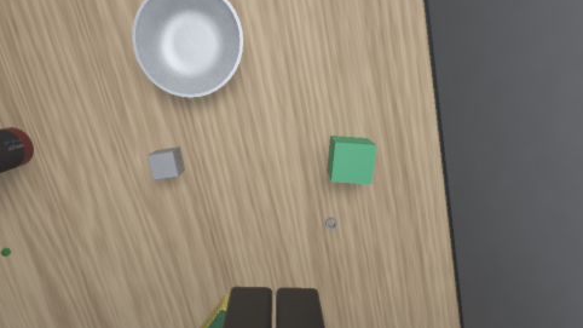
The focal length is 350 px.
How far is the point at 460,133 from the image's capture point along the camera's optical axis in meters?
0.95

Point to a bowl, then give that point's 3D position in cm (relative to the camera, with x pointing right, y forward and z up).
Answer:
(188,38), at (-11.2, 36.8, 13.6)

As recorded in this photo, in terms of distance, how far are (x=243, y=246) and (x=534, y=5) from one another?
0.60 m

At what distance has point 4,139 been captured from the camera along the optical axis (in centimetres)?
36.0

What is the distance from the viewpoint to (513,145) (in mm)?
732

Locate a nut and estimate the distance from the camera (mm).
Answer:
(332, 226), 426 mm

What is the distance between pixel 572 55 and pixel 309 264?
19.55 inches

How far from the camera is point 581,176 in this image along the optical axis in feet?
1.89

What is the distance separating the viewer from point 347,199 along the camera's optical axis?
421mm

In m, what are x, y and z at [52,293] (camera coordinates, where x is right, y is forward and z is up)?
(-0.317, 0.447, -0.172)

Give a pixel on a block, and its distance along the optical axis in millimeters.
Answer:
(351, 160), 366 millimeters

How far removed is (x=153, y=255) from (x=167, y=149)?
5.67 inches

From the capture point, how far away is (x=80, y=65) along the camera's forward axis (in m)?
0.38

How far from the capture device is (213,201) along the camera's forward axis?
419mm

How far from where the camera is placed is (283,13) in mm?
368

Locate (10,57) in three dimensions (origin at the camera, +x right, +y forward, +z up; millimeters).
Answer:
(-318, 372, 120)

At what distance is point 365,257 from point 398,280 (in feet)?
0.17
